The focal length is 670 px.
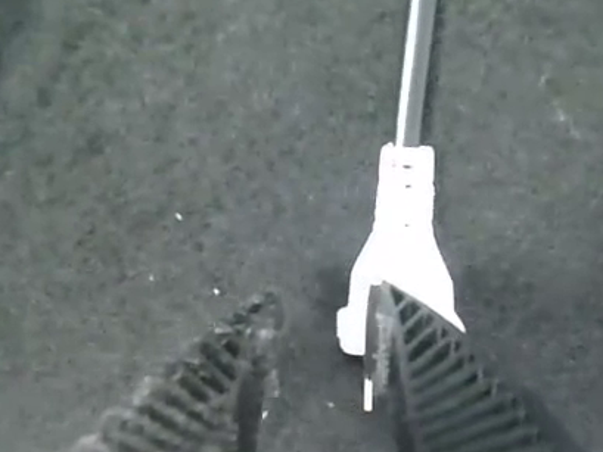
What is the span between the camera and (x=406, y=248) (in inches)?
4.75

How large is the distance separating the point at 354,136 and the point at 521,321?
0.163ft

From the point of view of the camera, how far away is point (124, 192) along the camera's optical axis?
0.125m

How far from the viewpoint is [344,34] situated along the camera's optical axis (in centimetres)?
11.6

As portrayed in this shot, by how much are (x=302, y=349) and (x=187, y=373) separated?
0.113 ft

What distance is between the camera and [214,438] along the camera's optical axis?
9.2cm

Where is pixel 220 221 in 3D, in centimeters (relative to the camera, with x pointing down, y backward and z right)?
(-0.1, -12.6, -1.5)

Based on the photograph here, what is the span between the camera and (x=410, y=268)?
121 mm

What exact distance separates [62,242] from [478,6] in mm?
86

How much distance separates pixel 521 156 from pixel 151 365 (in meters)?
0.082

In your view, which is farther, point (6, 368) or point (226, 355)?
point (6, 368)

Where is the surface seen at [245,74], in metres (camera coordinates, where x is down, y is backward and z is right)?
(-0.027, -0.118, -0.010)

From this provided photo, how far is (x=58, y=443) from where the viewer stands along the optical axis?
14.0 cm

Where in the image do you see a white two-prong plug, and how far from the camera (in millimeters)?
(401,240), 121 millimeters

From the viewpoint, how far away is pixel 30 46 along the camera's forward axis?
118mm

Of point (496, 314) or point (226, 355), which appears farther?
point (496, 314)

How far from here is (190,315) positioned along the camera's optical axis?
5.16 inches

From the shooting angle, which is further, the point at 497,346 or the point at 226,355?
the point at 497,346
